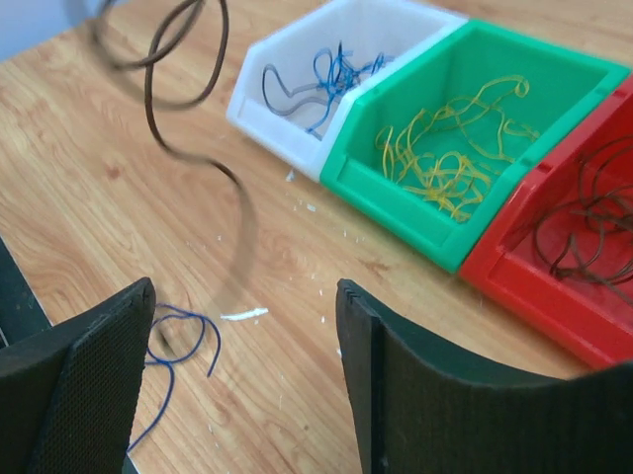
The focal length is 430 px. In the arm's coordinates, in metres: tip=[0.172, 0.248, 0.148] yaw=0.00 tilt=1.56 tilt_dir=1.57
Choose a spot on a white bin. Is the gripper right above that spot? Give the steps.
White bin: pixel (391, 27)
Going straight down, the gripper lands at: (285, 412)
Error right in the image ~ 0.116 m
Error up in the image ~ 0.324 m
Image right, in the arm's axes = (cos(yaw), sin(yaw)) = (cos(0.00), sin(0.00)) = (1.000, 0.000)
Image up, in the arm's axes = (-sin(yaw), cos(yaw)) = (0.000, 1.000)
Move = error right * image right + error up * image up = 0.116 * (1.000, 0.000) + 0.324 * (0.000, 1.000) = (0.116, 0.324) m
Goal = tip + move = (0.172, 0.248) + (0.116, 0.324) = (0.288, 0.572) m
Length of the move = sqrt(0.116**2 + 0.324**2) = 0.344 m
Lined up (within 0.02 m)? 0.344 >= 0.02, so no
